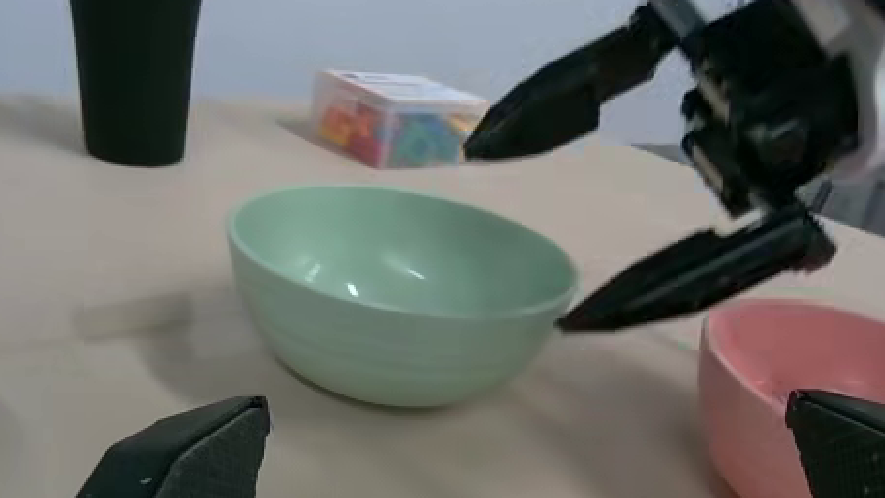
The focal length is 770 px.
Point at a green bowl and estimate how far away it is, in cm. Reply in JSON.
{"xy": [397, 286], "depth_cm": 36.4}
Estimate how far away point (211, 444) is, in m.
0.083
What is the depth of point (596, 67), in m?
0.259
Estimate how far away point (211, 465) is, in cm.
8.3
